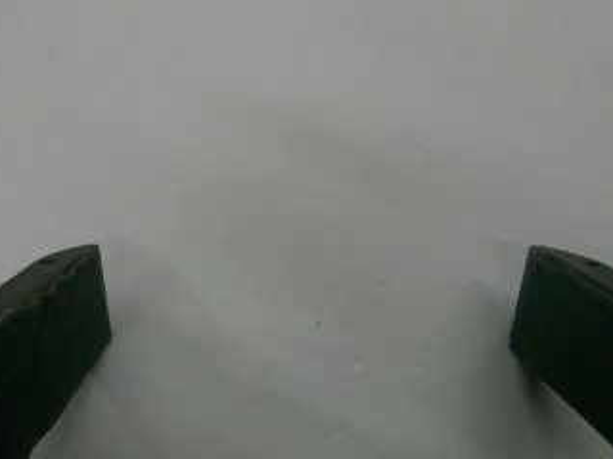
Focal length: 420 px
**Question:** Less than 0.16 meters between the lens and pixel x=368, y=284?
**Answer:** Yes.

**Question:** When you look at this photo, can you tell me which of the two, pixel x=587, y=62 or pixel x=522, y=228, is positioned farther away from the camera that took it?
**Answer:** Pixel x=587, y=62.

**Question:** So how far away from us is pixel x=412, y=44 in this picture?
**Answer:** About 0.156 meters.

